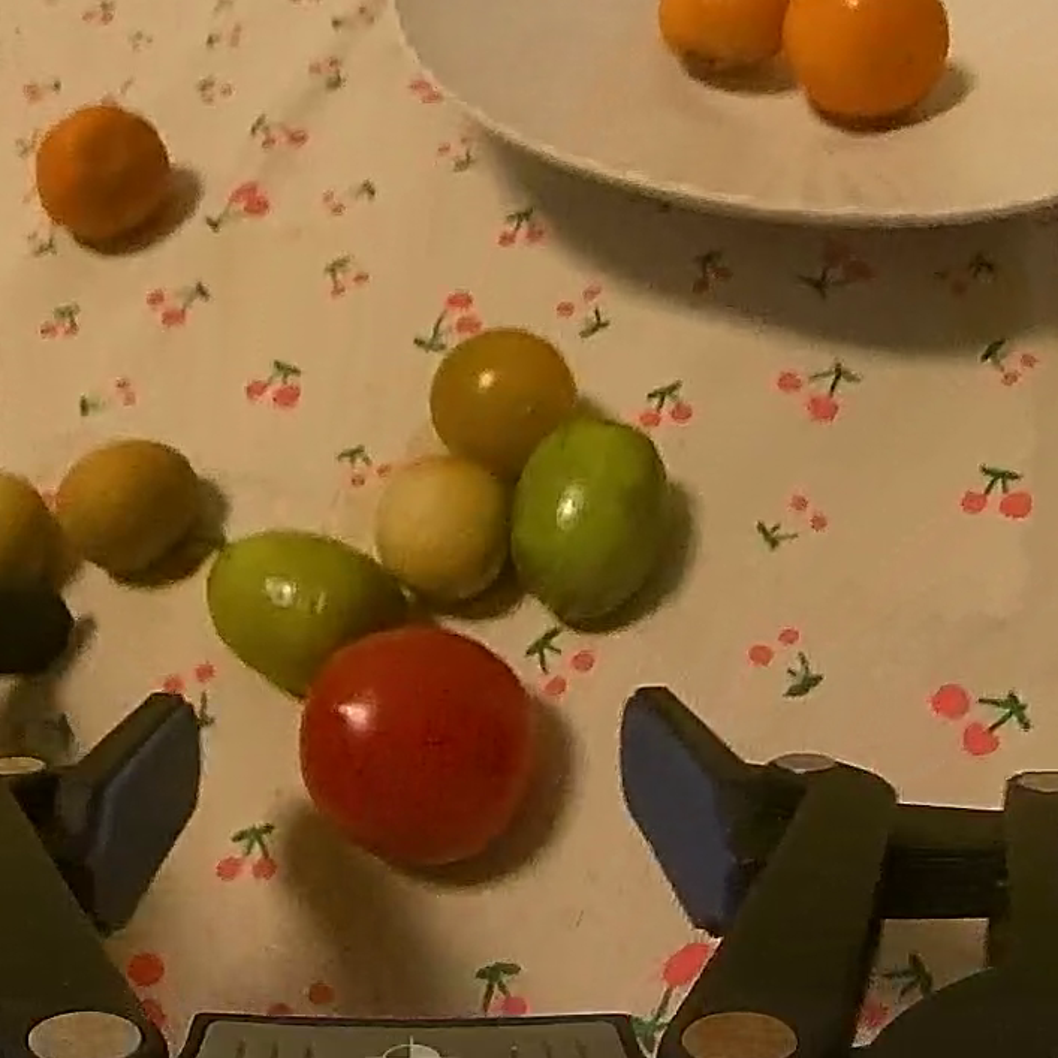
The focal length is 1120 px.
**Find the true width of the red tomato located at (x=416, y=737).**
Just about 0.036 metres.

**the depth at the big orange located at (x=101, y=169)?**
The camera is 0.281 metres from the big orange located at (x=101, y=169).

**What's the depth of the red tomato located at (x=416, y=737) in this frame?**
Roughly 0.156 metres.

